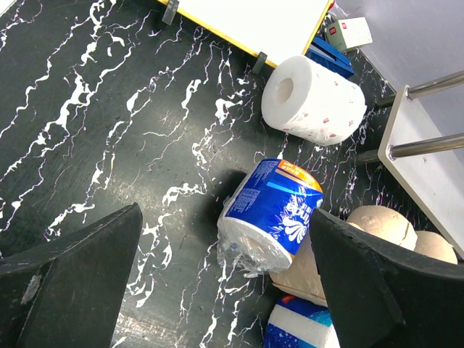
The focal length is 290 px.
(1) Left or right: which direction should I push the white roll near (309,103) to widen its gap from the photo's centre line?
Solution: right
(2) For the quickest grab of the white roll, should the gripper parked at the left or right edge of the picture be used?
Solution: right
